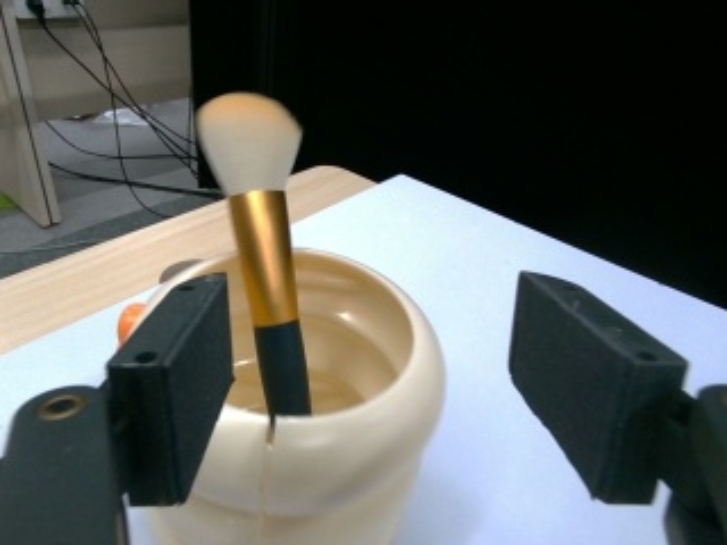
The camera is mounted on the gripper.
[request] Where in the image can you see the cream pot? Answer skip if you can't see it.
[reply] (353, 443)
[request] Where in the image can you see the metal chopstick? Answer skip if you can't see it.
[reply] skip
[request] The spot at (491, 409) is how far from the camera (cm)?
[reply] That's 27.4 centimeters.
